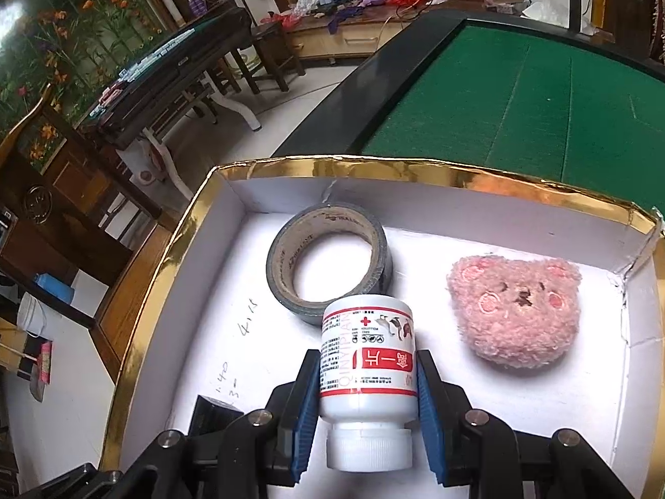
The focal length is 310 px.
Taking the pink puff located at column 517, row 312 as reference, the tape roll located at column 330, row 217 appears on the left side in the photo.
In distance from the camera, the tape roll located at column 330, row 217 compared with the pink puff located at column 517, row 312 is farther.
Moving the pink puff located at column 517, row 312 over to the white bottle located at column 367, row 337 requires a horizontal shift in the frame to the left.
